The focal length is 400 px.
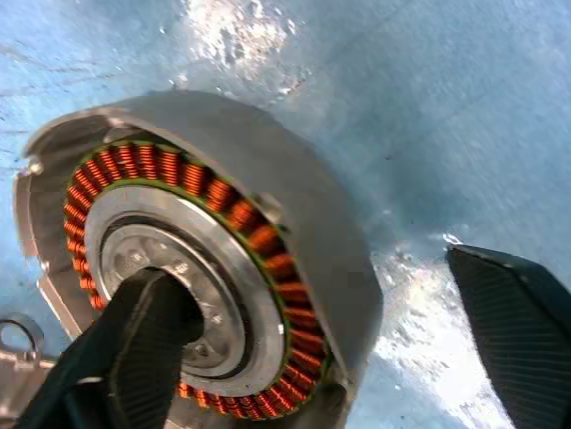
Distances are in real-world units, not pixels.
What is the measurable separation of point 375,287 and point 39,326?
4.80 inches

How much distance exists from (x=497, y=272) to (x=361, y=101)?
0.172 feet

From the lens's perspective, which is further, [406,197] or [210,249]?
[406,197]

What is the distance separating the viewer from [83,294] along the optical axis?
132mm

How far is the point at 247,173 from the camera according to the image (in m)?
0.08

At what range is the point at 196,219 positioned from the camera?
0.275 feet

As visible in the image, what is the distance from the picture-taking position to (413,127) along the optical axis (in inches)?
4.01

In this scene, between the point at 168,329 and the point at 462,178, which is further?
the point at 462,178

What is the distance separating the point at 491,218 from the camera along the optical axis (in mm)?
106

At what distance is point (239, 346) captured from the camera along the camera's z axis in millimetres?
92

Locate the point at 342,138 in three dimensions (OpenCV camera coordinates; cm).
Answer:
(1.5, -2.0, 10.6)

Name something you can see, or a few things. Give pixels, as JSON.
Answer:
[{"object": "motor housing", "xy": [294, 219]}]

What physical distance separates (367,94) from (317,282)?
2.01 inches

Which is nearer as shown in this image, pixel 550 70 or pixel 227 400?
pixel 550 70

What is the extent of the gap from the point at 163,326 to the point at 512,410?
0.235ft

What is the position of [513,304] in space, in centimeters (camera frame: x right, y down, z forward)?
(4.3, 1.7, 7.4)

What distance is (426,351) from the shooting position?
12.3cm

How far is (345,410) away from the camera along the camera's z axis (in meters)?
0.10
